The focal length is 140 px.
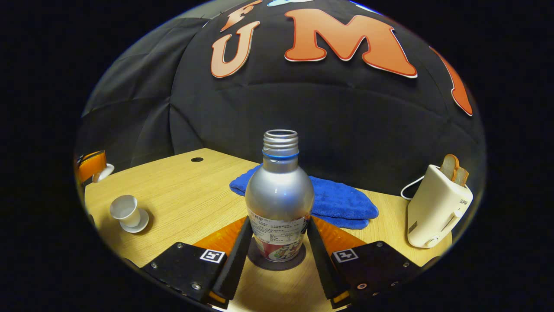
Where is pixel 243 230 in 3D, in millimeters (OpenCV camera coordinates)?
(-33, 76, 113)

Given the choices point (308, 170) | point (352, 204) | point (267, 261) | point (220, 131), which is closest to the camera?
point (267, 261)

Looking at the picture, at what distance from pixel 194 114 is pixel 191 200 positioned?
474 millimetres

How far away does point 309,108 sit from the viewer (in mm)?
304

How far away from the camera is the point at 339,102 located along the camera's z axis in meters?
0.260

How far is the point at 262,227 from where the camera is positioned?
0.336 ft

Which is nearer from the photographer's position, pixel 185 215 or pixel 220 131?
pixel 185 215

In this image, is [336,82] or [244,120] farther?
[244,120]

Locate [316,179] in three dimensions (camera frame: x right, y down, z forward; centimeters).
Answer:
(9.8, 5.7, 34.1)

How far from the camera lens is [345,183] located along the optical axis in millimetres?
339

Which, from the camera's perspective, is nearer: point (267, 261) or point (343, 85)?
point (267, 261)

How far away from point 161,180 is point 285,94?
0.447 meters

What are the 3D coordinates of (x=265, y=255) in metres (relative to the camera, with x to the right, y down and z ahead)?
(-0.016, 0.131, 0.130)

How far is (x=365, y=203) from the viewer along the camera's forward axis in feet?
0.749

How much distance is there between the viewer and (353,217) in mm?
213

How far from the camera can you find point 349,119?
0.869 feet

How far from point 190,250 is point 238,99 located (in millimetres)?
433

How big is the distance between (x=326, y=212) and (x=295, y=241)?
0.467ft

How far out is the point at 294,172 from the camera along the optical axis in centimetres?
10.1

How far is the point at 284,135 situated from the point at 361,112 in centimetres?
25.1

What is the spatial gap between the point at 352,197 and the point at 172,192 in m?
0.420

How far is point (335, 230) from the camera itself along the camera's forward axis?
4.19 inches

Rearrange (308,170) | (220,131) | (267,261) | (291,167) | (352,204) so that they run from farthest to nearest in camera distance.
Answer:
1. (220,131)
2. (308,170)
3. (352,204)
4. (267,261)
5. (291,167)
